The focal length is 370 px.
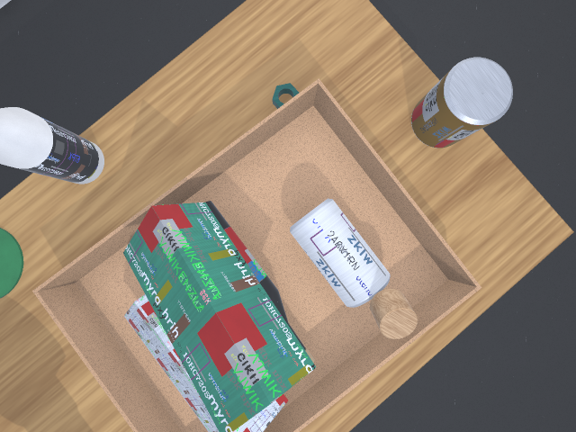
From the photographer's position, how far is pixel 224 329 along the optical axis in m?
0.303

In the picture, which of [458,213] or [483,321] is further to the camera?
[483,321]

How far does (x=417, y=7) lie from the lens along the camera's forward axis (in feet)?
4.041

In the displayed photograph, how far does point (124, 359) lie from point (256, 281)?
233 millimetres

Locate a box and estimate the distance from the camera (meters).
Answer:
(215, 313), 0.308 meters

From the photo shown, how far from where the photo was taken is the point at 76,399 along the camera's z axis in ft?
1.556

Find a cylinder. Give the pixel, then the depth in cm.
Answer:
(393,313), 38.4 cm

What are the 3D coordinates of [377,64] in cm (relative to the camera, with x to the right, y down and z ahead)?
(12.2, -20.7, 50.3)

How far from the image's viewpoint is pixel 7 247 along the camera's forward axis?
48.0 cm

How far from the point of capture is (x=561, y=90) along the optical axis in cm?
122.0

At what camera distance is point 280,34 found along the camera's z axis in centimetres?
50.4

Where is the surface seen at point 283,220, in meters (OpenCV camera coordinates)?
(-0.007, 0.007, 0.486)

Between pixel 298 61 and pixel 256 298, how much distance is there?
329 millimetres

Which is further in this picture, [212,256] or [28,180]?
[28,180]

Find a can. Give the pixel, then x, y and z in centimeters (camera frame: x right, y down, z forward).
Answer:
(463,103), at (18.4, -11.9, 38.8)

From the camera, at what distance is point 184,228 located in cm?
35.5

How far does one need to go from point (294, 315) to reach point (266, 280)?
7.4 cm

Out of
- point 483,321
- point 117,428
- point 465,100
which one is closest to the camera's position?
point 465,100

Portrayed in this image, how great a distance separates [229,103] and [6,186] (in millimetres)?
1077

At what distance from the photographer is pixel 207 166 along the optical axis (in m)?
0.422
